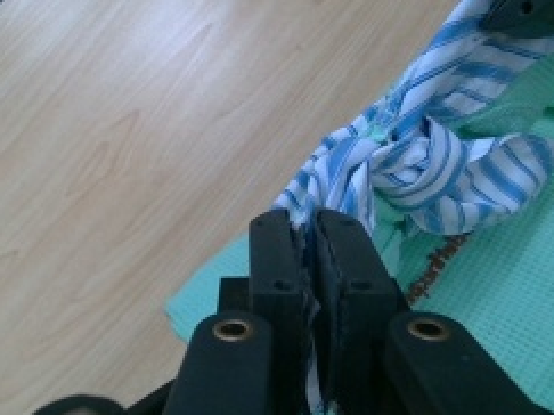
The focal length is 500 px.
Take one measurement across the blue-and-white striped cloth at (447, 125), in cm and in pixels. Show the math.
Physical size ≈ 5.3 cm
Endpoints: (399, 80), (529, 202)
Size in pixels = √((529 − 399)² + (202 − 80)²) = 178 px
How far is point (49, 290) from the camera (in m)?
0.235
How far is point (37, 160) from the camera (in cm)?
28.0
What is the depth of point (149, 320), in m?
0.213
